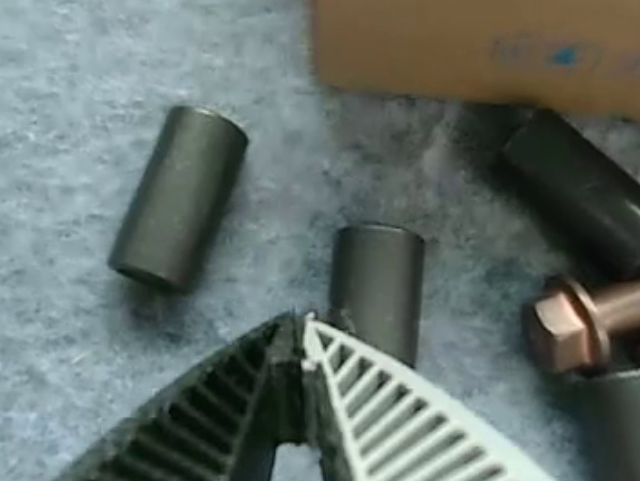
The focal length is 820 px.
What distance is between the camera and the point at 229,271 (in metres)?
0.166

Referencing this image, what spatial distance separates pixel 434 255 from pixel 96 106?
78mm

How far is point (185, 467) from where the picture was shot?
96 millimetres

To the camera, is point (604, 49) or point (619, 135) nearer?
point (604, 49)

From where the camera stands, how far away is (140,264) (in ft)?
0.496

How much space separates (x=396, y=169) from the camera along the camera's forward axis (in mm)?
172

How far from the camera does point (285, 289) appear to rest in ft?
0.543

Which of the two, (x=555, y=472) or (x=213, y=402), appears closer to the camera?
(x=213, y=402)

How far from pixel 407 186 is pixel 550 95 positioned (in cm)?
3.5

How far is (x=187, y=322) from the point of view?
16.4 cm

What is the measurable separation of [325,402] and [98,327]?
0.226ft

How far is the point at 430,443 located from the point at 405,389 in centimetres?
1.2

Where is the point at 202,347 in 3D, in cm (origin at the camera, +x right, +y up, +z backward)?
(-2.3, -2.1, -16.3)

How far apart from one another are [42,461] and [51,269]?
3.7cm

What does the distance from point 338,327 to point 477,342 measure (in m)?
0.031

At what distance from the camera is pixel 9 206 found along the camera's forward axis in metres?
0.170

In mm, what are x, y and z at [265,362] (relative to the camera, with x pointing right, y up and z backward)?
(-8, -17, -118)

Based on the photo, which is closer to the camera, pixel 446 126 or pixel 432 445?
pixel 432 445

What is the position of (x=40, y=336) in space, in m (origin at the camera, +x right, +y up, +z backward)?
(-0.055, -0.019, -0.163)

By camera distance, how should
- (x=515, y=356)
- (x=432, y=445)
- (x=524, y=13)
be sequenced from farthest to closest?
(x=515, y=356)
(x=524, y=13)
(x=432, y=445)

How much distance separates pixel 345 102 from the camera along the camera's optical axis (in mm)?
176

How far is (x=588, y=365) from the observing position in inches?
6.07

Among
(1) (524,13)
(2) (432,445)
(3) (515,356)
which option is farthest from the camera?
(3) (515,356)
